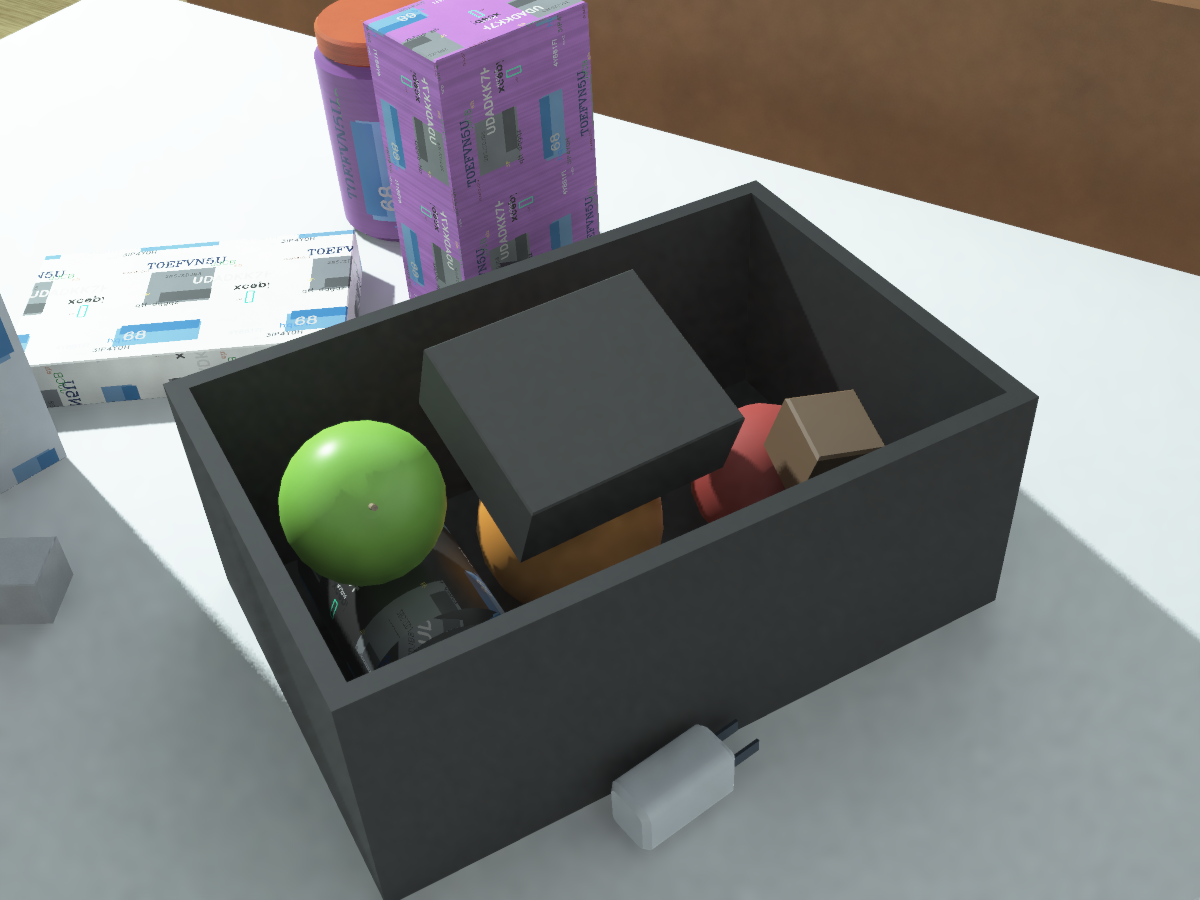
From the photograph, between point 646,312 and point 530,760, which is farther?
point 646,312

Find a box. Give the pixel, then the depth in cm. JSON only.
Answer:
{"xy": [485, 132], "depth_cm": 70.8}

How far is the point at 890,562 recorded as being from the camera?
56.0 cm

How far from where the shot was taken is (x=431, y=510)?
528mm

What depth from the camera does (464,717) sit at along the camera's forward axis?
478mm

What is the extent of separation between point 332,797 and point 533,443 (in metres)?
0.170

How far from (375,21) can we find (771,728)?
0.407 meters

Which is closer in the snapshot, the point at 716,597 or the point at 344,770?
the point at 344,770

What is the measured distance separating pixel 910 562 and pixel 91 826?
1.155ft

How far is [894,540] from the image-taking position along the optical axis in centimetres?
55.2

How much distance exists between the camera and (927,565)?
576 millimetres

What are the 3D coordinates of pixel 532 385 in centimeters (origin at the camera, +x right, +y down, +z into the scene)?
(-2.7, -2.6, 54.7)

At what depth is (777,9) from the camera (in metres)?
0.948

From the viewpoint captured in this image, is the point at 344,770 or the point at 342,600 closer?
the point at 344,770

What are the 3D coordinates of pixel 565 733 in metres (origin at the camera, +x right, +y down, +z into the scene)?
(-0.013, 0.107, 0.515)

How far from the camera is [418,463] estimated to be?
0.527 m

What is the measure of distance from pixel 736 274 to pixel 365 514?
0.267 metres

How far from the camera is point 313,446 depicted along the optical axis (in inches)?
20.64
